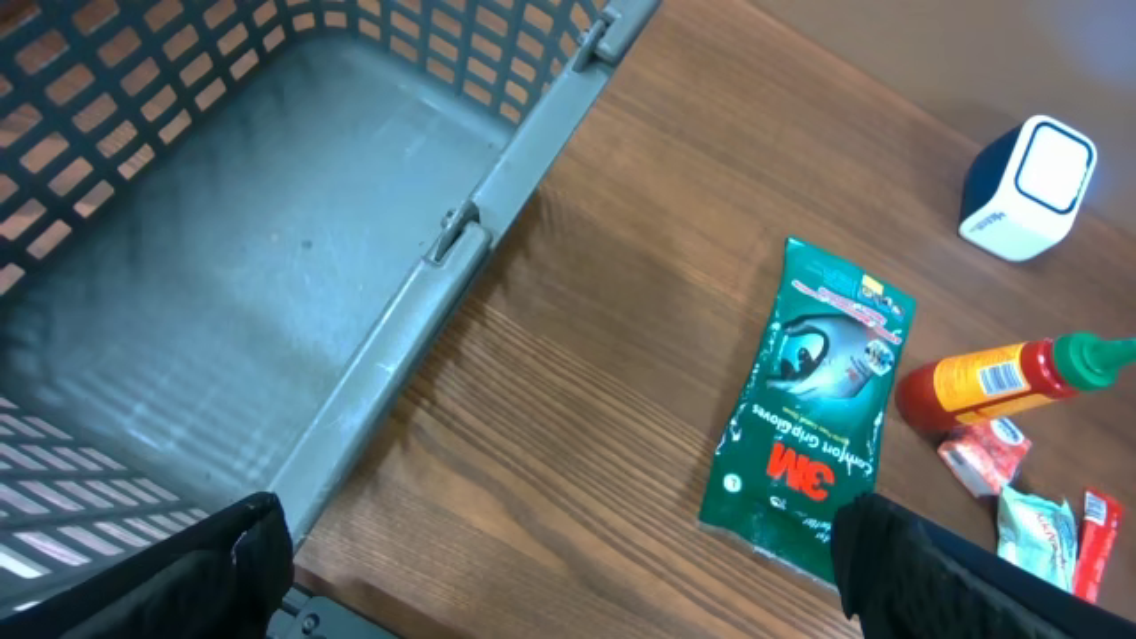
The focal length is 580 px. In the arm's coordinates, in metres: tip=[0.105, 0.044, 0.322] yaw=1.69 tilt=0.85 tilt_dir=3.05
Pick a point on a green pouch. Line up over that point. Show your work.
Green pouch: pixel (799, 446)
Where the gripper would land: (453, 536)
Gap right in the image ≈ 0.273 m
Gap up in the image ≈ 0.071 m
Image right, in the arm's axes = (cos(yaw), sin(yaw)) = (cos(1.69), sin(1.69)) = (-0.119, 0.993)
Image up, in the arm's axes = (-sin(yaw), cos(yaw)) = (-0.993, -0.119)
Move = gap right · image right + gap up · image up = 0.273 · (-0.119, 0.993) + 0.071 · (-0.993, -0.119) = (-0.103, 0.263) m
New position = tip + move = (0.105, 0.044) + (-0.103, 0.263) = (0.002, 0.307) m
Length of the move = √((-0.103)² + 0.263²) = 0.282 m
Already lined up (within 0.02 m)? 0.282 ≥ 0.02, so no
